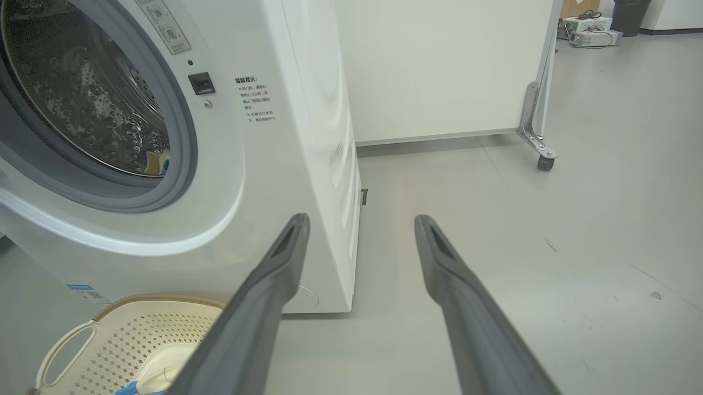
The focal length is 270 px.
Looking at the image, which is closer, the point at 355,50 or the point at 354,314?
the point at 354,314

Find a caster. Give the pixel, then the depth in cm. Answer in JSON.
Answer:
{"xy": [545, 163], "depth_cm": 74.2}

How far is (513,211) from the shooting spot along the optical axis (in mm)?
647

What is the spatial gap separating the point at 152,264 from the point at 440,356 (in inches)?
18.32

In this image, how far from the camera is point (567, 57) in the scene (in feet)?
5.251

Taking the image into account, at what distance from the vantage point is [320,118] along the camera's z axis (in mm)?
347

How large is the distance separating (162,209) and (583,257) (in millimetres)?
736

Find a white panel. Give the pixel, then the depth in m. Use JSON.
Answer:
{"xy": [439, 66], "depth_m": 0.742}

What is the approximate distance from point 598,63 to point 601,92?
523 mm

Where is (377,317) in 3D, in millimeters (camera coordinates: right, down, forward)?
(46, 218, 485)

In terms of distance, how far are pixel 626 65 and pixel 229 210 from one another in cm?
204.3

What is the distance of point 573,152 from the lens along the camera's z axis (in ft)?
2.639

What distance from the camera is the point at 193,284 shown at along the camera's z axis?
435 millimetres

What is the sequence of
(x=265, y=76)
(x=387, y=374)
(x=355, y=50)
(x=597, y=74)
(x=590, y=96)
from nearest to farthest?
(x=265, y=76) → (x=387, y=374) → (x=355, y=50) → (x=590, y=96) → (x=597, y=74)

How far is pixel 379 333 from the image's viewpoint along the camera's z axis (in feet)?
1.515

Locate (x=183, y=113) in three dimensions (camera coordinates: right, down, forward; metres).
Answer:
(-0.170, -0.085, 0.272)

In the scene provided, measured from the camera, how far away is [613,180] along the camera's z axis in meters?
0.684

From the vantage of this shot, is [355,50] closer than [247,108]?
No

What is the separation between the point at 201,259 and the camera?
1.276 feet
